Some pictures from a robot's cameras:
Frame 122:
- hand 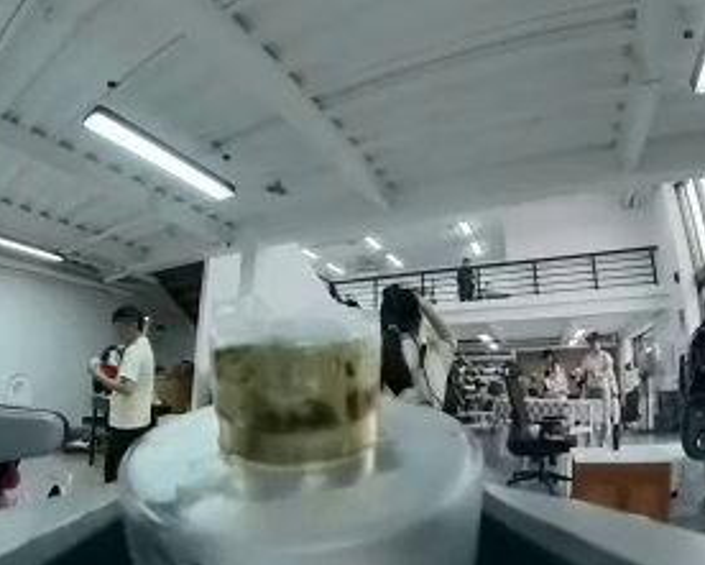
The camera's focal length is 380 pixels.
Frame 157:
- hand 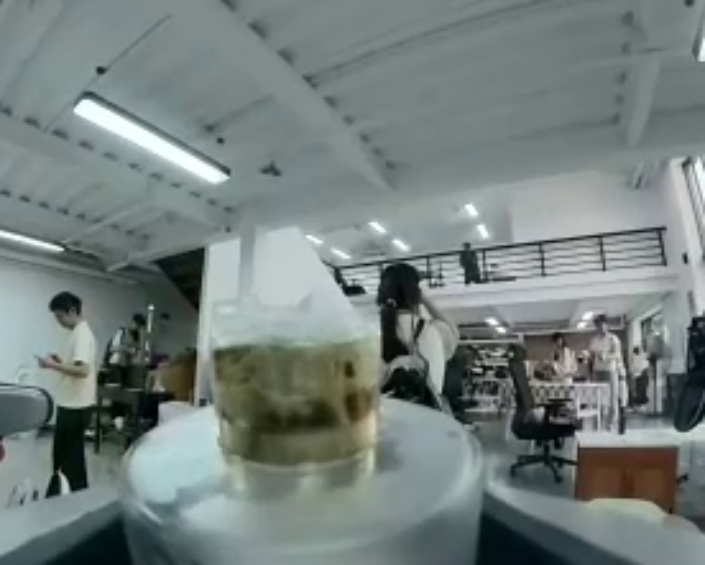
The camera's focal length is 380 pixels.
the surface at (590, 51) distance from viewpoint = 1.92 m.
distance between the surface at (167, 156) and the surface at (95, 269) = 4.04 m.
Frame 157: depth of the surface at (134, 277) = 5.81 m.
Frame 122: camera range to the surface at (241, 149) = 2.81 m.
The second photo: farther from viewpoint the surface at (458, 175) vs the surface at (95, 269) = The surface at (95, 269).
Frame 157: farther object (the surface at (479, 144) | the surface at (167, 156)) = The surface at (479, 144).
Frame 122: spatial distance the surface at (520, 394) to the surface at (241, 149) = 3.17 m.
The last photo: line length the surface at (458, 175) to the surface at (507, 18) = 1.43 m.
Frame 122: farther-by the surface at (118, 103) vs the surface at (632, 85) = 0.31 m.
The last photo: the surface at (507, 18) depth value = 1.76 m.
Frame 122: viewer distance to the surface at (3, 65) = 1.64 m.
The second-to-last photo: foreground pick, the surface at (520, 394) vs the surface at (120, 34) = The surface at (120, 34).
